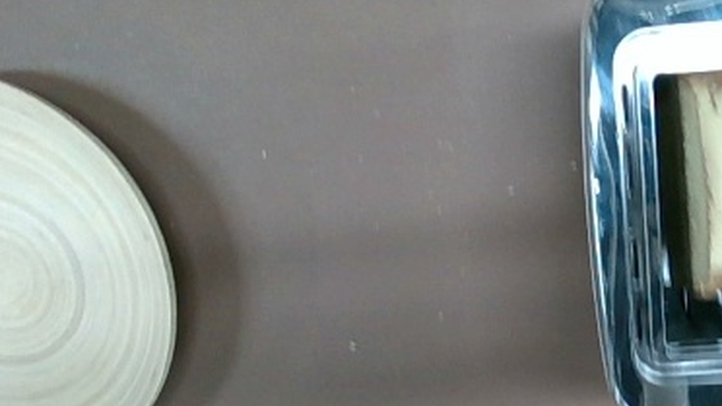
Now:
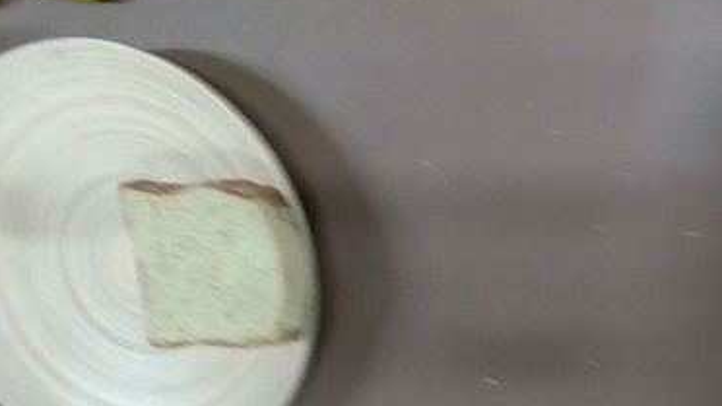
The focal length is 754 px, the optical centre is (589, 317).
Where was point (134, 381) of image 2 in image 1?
[7, 394]
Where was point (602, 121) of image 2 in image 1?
[418, 100]
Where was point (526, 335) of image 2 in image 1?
[378, 299]
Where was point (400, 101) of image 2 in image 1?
[233, 101]
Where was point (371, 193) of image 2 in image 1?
[217, 187]
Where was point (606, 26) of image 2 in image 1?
[409, 16]
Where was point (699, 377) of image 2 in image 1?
[535, 317]
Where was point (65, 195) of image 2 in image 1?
out of view
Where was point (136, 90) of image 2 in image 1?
out of view
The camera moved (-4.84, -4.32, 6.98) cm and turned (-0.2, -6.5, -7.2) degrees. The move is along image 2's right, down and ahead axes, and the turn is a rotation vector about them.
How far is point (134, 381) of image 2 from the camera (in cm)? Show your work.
Match in image 1: (7, 394)
Lens distortion: too large to triangulate
Depth ≈ 56.6 cm
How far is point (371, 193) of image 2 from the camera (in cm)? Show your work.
Match in image 1: (217, 187)
Lens distortion: small
With the camera's turn undone = (217, 187) rotated by (0.2, 6.5, 7.2) degrees = (336, 152)
Parallax in y = 152 − 193 = -41 px
Pixels from centre = 152 − 317 = -165 px
Depth = (focal length × move down − pixels from centre × move ahead) ÷ parallax = (754 × (-4.32) − (-165) × 6.98) ÷ (-41) = (-3257.28 − (-1151.7)) ÷ (-41) = -2105.58 ÷ (-41) = 51.4 cm
